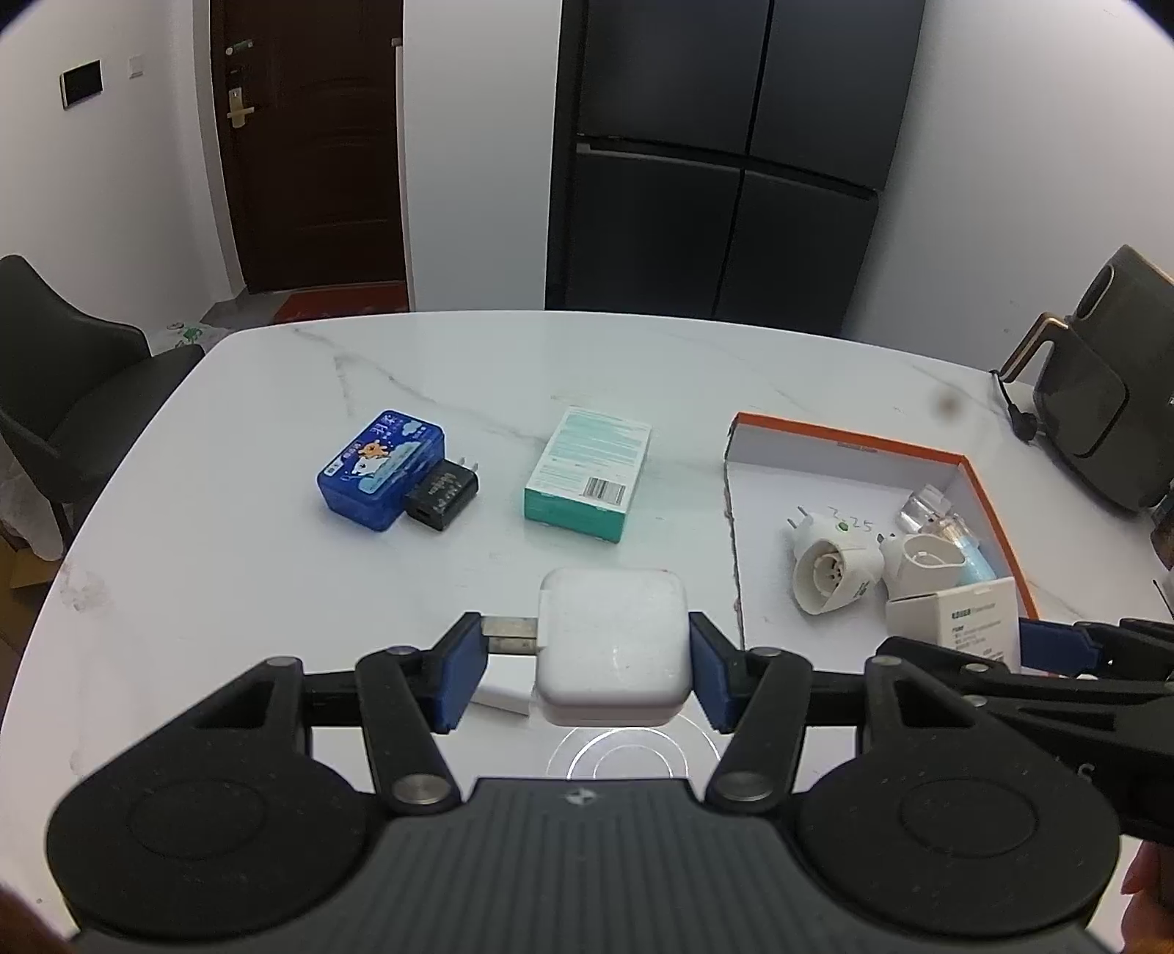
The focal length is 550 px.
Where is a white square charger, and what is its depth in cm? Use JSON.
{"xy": [613, 646], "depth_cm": 13.3}
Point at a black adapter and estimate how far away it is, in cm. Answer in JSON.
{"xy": [441, 499], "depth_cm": 36.3}
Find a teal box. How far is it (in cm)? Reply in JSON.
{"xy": [588, 477], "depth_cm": 37.5}
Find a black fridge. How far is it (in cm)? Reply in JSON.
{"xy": [720, 183], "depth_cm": 113.3}
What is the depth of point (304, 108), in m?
1.49
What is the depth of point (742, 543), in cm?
38.3
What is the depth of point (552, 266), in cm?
129.8
